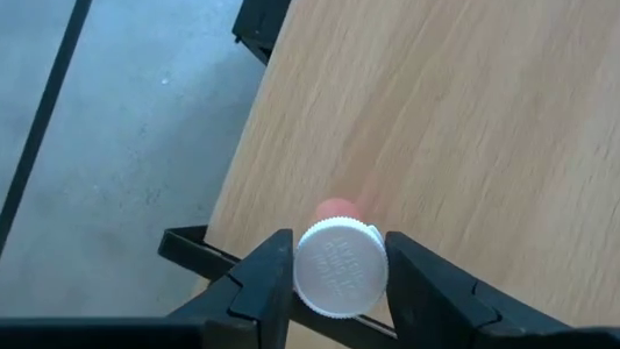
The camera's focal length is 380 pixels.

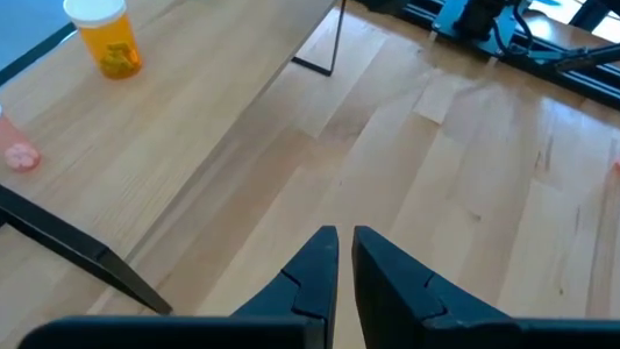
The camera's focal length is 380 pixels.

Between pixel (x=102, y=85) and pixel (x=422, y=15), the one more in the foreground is pixel (x=102, y=85).
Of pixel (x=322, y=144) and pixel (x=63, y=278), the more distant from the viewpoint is pixel (x=322, y=144).
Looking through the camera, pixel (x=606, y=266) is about forty-five centimetres away.
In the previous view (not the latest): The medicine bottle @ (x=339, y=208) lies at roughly sixteen centimetres from the camera.
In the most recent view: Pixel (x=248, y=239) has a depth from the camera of forty-three centimetres.
